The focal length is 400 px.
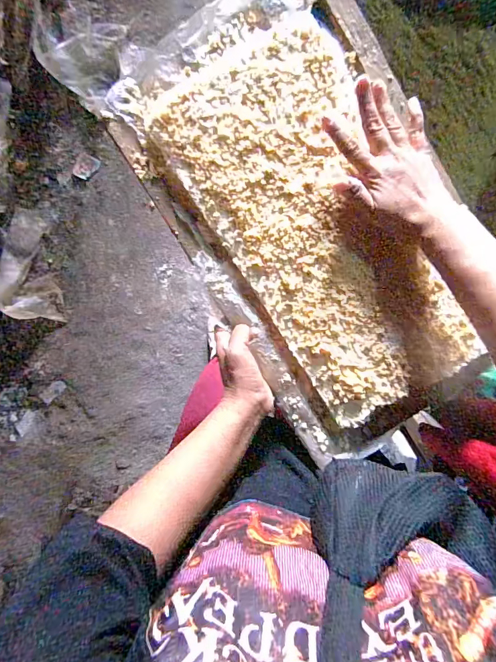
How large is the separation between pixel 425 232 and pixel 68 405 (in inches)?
52.92

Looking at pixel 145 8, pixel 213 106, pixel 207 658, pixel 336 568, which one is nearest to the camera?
pixel 207 658

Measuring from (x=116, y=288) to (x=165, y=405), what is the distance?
432 millimetres

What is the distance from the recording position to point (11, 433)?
1.43 metres

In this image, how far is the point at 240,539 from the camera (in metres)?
0.29

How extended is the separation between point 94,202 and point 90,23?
52.7cm

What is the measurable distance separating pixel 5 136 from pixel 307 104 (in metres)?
1.10

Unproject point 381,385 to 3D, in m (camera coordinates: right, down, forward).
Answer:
(0.158, 0.063, 0.472)

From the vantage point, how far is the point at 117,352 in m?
1.40

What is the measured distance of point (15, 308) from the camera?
1336 millimetres

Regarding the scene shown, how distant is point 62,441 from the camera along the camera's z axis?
143.0 centimetres

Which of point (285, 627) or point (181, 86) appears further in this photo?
point (181, 86)

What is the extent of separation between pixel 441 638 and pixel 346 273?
0.33 metres

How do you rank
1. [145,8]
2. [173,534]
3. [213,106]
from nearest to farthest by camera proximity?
[173,534] → [213,106] → [145,8]

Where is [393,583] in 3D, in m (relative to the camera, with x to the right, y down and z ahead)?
(0.088, 0.152, 0.248)

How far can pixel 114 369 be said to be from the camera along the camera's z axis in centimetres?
140.5

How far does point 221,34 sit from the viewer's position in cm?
44.9

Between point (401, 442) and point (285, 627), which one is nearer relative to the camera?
point (285, 627)

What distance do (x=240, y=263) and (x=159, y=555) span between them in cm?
30.2

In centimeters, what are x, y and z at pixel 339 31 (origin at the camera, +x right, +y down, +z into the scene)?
(10.6, -34.8, 43.7)

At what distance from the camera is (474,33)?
58.4 centimetres

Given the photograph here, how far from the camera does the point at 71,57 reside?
117.4 cm

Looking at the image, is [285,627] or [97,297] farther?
[97,297]
